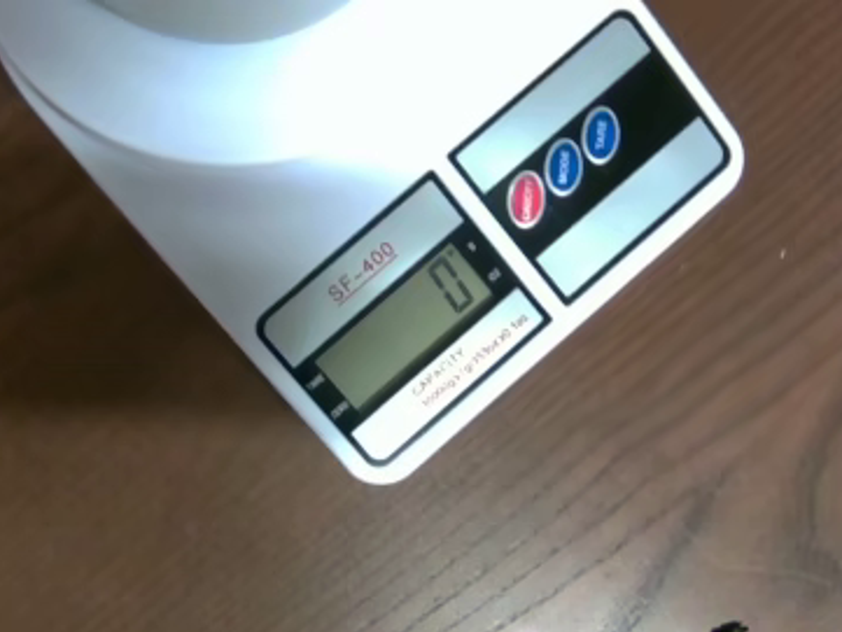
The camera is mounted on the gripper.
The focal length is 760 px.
The display at (432, 304) width? ~1.9 centimetres
Estimate depth: the display at (432, 304). ~21.7 centimetres
the depth at the scale at (407, 171)? ~21.3 centimetres
What's the biggest dimension of the display at (432, 304)? ~5.1 centimetres
